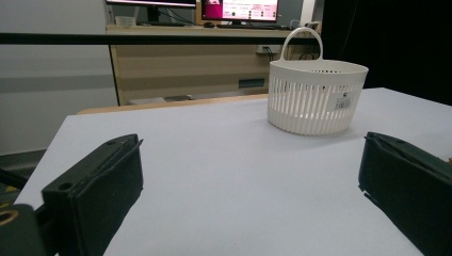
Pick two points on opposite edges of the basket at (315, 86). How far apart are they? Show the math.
True span ≈ 14.1 cm
Edge pixels: (270, 70), (357, 99)
Apparent span = sqrt((357 - 270)^2 + (99 - 70)^2) = 92 px
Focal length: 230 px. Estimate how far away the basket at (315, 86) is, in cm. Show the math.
Depth = focal length * true span / apparent span = 230 * 14.1 / 92 = 35.2 cm
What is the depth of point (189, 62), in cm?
146.5
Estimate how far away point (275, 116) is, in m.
0.385
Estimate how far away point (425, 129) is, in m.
0.409
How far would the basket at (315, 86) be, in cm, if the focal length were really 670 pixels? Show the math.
Depth = focal length * true span / apparent span = 670 * 14.1 / 92 = 102.7 cm
